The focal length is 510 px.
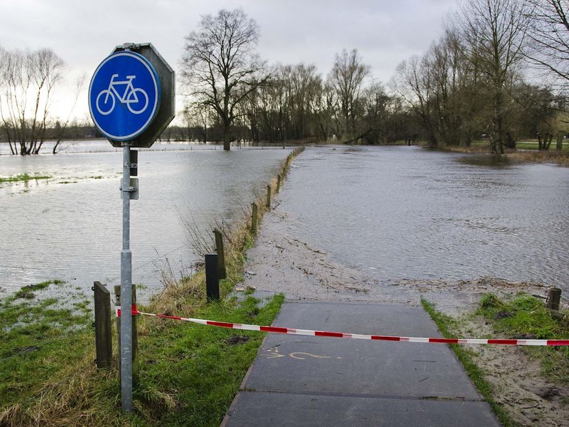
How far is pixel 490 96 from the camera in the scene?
50.3 metres

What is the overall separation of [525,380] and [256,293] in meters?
4.05

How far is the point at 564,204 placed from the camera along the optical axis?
18.4 metres

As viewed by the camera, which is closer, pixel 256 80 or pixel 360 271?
pixel 360 271

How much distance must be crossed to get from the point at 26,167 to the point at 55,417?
4127cm

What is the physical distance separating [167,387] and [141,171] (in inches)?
1320

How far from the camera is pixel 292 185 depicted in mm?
25859

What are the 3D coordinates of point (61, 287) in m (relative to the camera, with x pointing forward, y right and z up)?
(8.39, -3.65, -1.21)

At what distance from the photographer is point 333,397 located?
3945 mm

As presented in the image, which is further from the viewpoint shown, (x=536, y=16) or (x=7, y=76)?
(x=7, y=76)

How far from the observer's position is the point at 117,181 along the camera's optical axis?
2897 cm

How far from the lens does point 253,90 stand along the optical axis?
6595 centimetres

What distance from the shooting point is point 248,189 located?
80.8 feet

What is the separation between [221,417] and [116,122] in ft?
7.30

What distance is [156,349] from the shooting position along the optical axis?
503cm

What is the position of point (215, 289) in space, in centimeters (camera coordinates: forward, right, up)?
(690, -93, -102)

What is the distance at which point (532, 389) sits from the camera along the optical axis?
4.22m

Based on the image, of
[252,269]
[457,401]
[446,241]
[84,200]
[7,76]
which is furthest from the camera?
[7,76]

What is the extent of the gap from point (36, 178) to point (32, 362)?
2824 centimetres

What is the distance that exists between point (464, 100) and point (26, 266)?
5551 centimetres

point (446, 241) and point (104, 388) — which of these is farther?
point (446, 241)

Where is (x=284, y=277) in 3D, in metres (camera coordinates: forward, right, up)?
(8.72, 0.00, -1.08)

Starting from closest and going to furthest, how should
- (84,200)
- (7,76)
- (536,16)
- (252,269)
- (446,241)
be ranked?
1. (252,269)
2. (446,241)
3. (84,200)
4. (536,16)
5. (7,76)
